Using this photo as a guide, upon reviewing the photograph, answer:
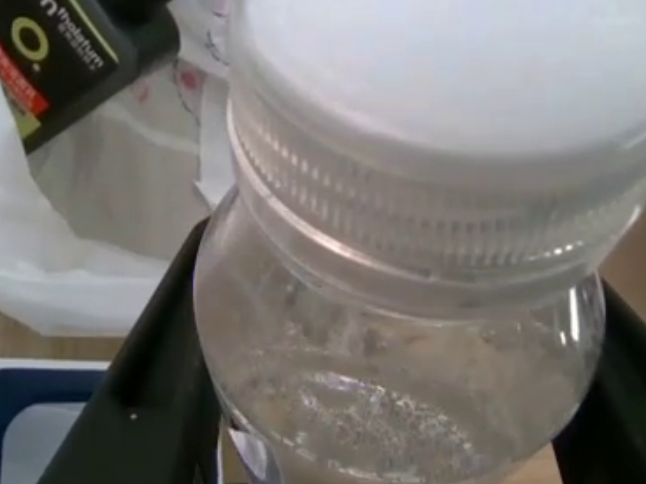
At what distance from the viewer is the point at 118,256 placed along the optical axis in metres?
0.23

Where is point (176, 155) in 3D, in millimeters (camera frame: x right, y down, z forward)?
(-91, -54, 356)

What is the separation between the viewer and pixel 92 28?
0.670 feet

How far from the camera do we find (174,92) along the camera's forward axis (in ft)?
1.22

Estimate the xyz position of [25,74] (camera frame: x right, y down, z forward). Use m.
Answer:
(-0.117, -0.066, 0.225)

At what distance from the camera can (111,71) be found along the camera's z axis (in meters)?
0.21

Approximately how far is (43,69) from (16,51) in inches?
0.46

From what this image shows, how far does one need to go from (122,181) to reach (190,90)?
0.10 metres

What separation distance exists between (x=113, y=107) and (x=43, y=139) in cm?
7.7

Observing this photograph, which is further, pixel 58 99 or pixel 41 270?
pixel 58 99

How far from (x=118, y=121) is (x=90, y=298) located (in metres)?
0.15

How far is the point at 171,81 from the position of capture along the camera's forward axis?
371mm

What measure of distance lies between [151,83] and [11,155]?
0.658 feet

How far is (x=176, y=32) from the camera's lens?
0.23 m

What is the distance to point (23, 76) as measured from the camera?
0.741 feet

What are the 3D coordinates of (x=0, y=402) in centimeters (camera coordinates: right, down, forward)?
(-10.1, 5.0, 17.6)

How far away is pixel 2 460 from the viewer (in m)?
0.17

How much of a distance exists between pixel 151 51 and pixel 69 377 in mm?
122

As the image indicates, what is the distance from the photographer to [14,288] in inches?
7.63
